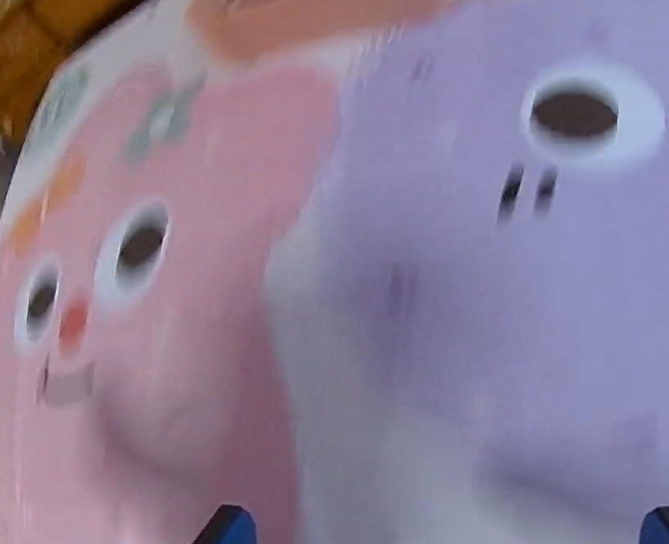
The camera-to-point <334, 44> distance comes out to 29.5 centimeters.
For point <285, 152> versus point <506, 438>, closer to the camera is point <506, 438>.
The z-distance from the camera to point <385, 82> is 26.1 centimeters.
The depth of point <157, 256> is 28.1 centimeters.
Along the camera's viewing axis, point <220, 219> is 26.8 centimeters out.
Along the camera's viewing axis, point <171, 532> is 20.9 centimeters out.
